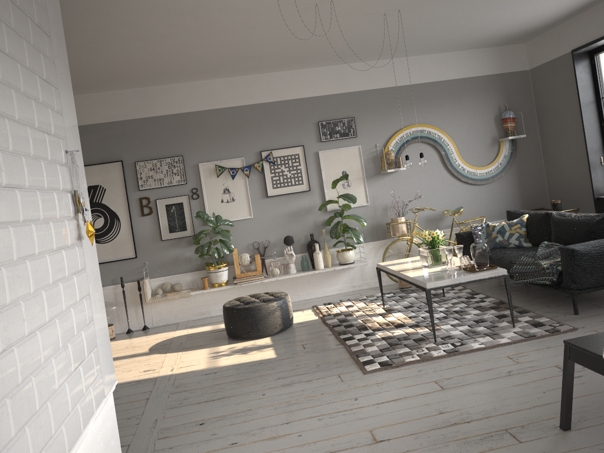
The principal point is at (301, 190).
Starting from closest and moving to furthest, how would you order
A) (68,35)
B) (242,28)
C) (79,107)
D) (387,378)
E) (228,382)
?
(387,378) < (228,382) < (68,35) < (242,28) < (79,107)

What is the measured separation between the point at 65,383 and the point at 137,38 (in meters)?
3.55

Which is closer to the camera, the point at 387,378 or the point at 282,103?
the point at 387,378

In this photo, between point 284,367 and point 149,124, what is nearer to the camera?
point 284,367

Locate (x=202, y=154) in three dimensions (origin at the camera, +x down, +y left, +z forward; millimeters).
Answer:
(-469, 1282, 6690)

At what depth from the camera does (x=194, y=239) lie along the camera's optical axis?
6.36 m

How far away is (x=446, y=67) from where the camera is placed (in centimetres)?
718

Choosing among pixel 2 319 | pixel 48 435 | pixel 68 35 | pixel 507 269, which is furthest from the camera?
pixel 507 269

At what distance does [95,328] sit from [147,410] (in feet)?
5.48

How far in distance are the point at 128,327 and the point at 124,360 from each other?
134 centimetres

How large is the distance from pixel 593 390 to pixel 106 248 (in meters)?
5.39

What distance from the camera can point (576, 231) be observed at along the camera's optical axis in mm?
5080

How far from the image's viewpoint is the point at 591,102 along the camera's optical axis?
252 inches

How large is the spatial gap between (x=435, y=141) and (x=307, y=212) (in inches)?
78.9

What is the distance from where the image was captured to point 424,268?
16.3 ft

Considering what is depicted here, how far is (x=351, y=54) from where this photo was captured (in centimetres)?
651

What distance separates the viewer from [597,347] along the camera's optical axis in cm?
249

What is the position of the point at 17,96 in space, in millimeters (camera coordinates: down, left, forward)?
(-338, 1019, 1868)

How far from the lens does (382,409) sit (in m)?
3.22

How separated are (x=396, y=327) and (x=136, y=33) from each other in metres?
3.56

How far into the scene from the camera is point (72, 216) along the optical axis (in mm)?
2333

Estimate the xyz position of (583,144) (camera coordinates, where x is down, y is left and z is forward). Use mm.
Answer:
(-572, -3502, 6488)
